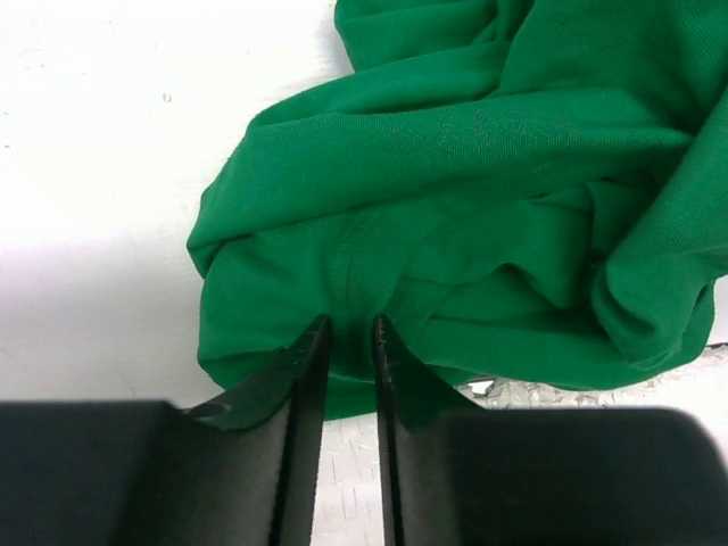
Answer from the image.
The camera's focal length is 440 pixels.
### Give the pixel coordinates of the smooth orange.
not found

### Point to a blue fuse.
no blue fuse visible

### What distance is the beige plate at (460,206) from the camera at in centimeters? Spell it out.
not visible

